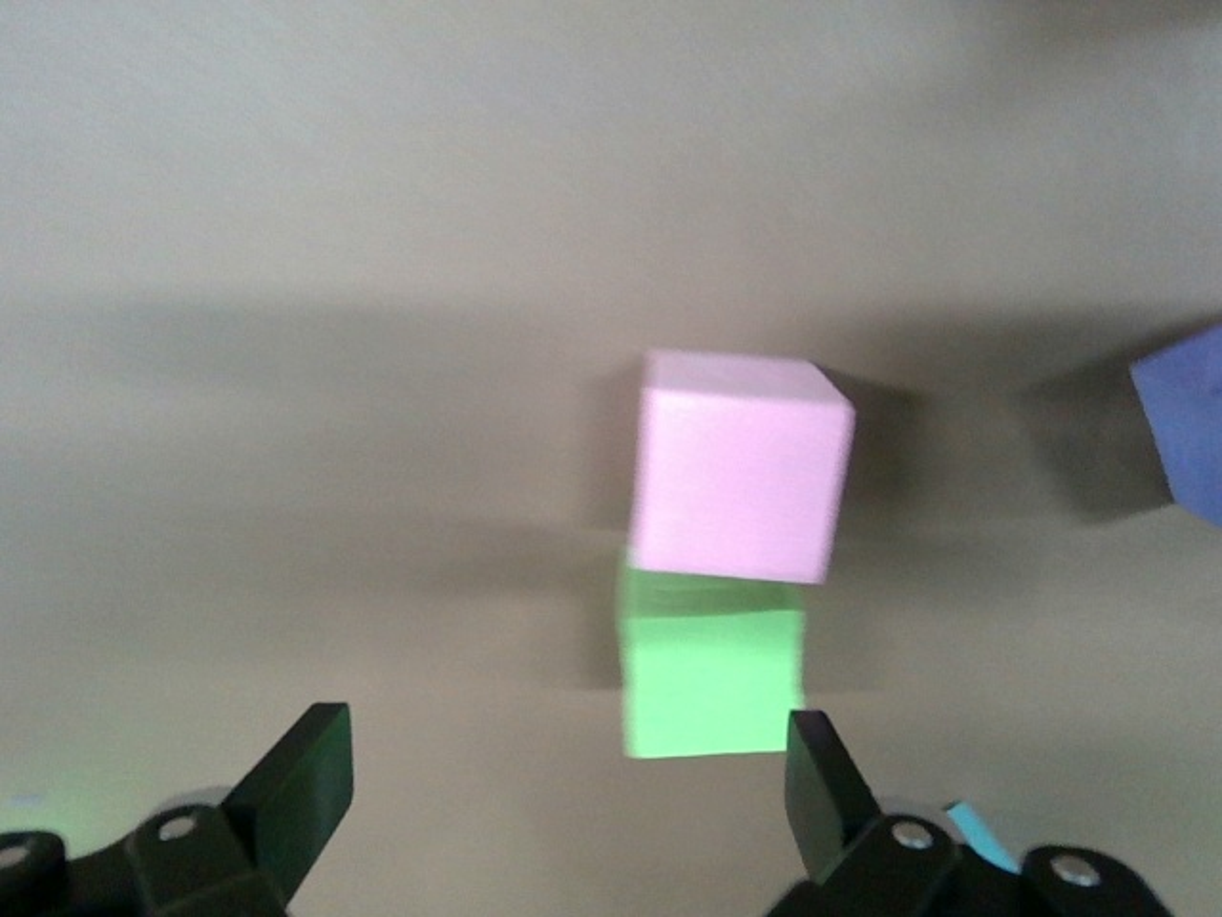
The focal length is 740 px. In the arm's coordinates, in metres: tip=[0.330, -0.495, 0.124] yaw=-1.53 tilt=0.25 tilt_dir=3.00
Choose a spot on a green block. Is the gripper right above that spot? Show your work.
Green block: pixel (711, 644)
Where the gripper would land: (606, 510)
Offset right in the picture ≈ 0.037 m
Offset up in the picture ≈ -0.021 m
Picture right, in the arm's axes = (cos(yaw), sin(yaw)) = (cos(-1.53), sin(-1.53)) = (0.041, -0.999)
Picture up, in the arm's axes = (-sin(yaw), cos(yaw)) = (0.999, 0.041)
Move = offset right × picture right + offset up × picture up = 0.037 × (0.041, -0.999) + (-0.021) × (0.999, 0.041) = (-0.019, -0.038) m
New position = tip + move = (0.330, -0.495) + (-0.019, -0.038) = (0.311, -0.533) m
Distance to move = √((-0.019)² + (-0.038)²) = 0.042 m
Lined up (within 0.02 m)? 0.042 ≥ 0.02, so no
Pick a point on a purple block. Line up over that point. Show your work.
Purple block: pixel (745, 434)
Where the gripper would land: (606, 510)
Offset right in the picture ≈ 0.045 m
Offset up in the picture ≈ 0.050 m
Picture right, in the arm's axes = (cos(yaw), sin(yaw)) = (cos(-1.53), sin(-1.53)) = (0.041, -0.999)
Picture up, in the arm's axes = (-sin(yaw), cos(yaw)) = (0.999, 0.041)
Move = offset right × picture right + offset up × picture up = 0.045 × (0.041, -0.999) + 0.050 × (0.999, 0.041) = (0.052, -0.043) m
New position = tip + move = (0.330, -0.495) + (0.052, -0.043) = (0.382, -0.538) m
Distance to move = √(0.052² + (-0.043)²) = 0.067 m
Lined up already (within 0.02 m)? 0.067 ≥ 0.02, so no
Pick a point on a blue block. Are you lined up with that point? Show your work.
Blue block: pixel (1177, 381)
Where the gripper would land: (606, 510)
Offset right in the picture ≈ 0.192 m
Offset up in the picture ≈ 0.056 m
Picture right, in the arm's axes = (cos(yaw), sin(yaw)) = (cos(-1.53), sin(-1.53)) = (0.041, -0.999)
Picture up, in the arm's axes = (-sin(yaw), cos(yaw)) = (0.999, 0.041)
Move = offset right × picture right + offset up × picture up = 0.192 × (0.041, -0.999) + 0.056 × (0.999, 0.041) = (0.064, -0.190) m
New position = tip + move = (0.330, -0.495) + (0.064, -0.190) = (0.394, -0.685) m
Distance to move = √(0.064² + (-0.190)²) = 0.200 m
Lined up (within 0.02 m)? 0.200 ≥ 0.02, so no
